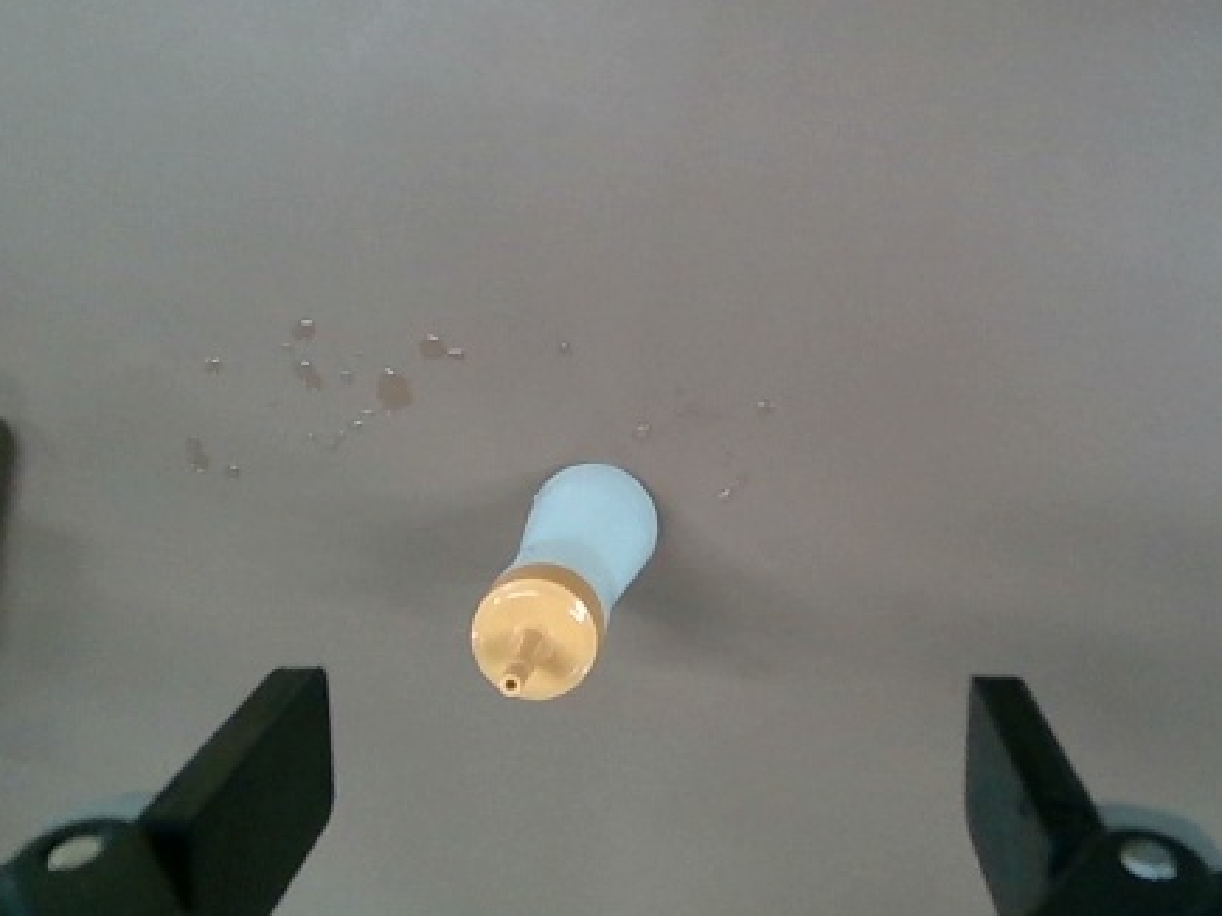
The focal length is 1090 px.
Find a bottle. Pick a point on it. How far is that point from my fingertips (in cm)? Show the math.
Where the fingertips would meet: pixel (657, 698), depth ≈ 16.4 cm
Bottle: pixel (594, 521), depth ≈ 54.0 cm
Ahead = object depth - fingertip depth = 54.0 - 16.4 = 37.6 cm
Right of the fingertips ≈ -5.6 cm
Down from the fingertips ≈ 4.9 cm
Total distance = √(ahead² + right² + down²) = √(37.6² + (-5.6)² + 4.9²) = 38.3 cm
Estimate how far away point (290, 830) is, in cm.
13.8
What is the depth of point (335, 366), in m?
0.61
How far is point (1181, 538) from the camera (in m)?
0.59
